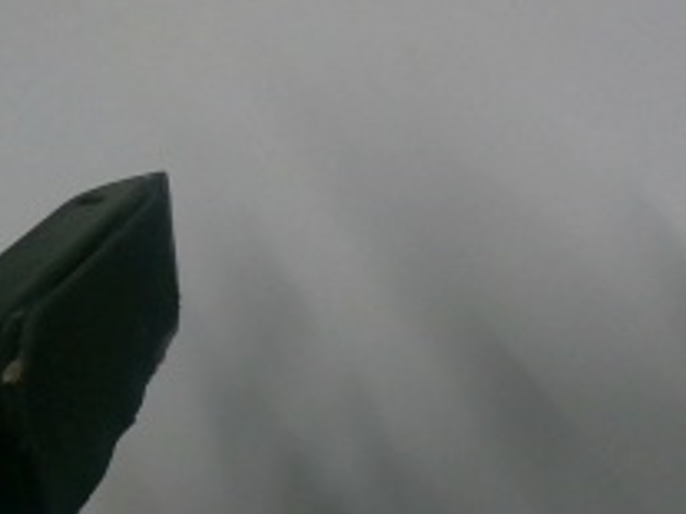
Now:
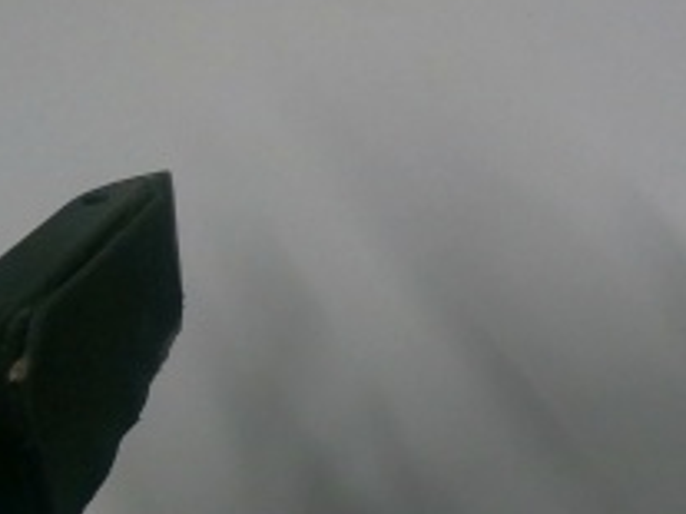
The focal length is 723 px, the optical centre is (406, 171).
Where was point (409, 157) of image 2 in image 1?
[397, 152]
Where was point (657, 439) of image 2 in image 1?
[644, 437]
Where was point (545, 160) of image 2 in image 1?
[534, 156]
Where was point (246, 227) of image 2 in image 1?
[233, 221]
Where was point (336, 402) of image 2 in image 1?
[321, 399]
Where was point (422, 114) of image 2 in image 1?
[411, 108]
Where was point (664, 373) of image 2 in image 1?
[651, 370]
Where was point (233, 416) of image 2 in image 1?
[217, 412]
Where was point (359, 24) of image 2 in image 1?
[349, 17]
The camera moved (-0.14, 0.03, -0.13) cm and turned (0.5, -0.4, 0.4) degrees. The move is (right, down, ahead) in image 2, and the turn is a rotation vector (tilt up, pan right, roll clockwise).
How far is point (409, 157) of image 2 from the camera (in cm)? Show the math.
Match in image 1: (397, 152)
Lens distortion: small
Corrected for the turn = (397, 152) rotated by (-0.5, 0.4, -0.4) degrees = (402, 158)
Disparity in x = 402 - 409 = -7 px, too small to triangulate
Depth ≈ 16.5 cm
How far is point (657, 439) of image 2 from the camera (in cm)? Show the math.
Match in image 1: (644, 437)
Lens distortion: small
Corrected for the turn = (644, 437) rotated by (-0.5, 0.4, -0.4) degrees = (652, 443)
Disparity in x = 652 - 657 = -5 px, too small to triangulate
Depth ≈ 13.3 cm
